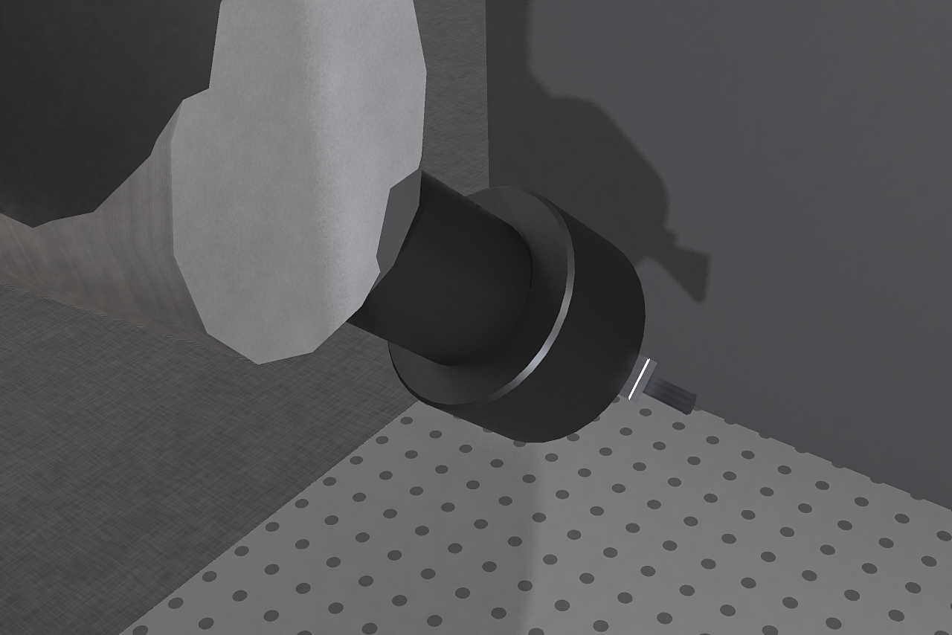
Checking: how far is point 206,555 from point 372,297? (Unit: cm) Roughly is fine.
132
which of point 372,297 and point 62,305 does the camera see from farther away
point 62,305
What's the z-distance of point 935,375 from the camera? (Unit: cm) Roughly is fine.
58
Of point 366,69 and point 206,555, which is a longer way from the camera?
point 206,555
Find the distance between point 4,353 and point 935,375. (Unit: cm) Roughly is fine.
176
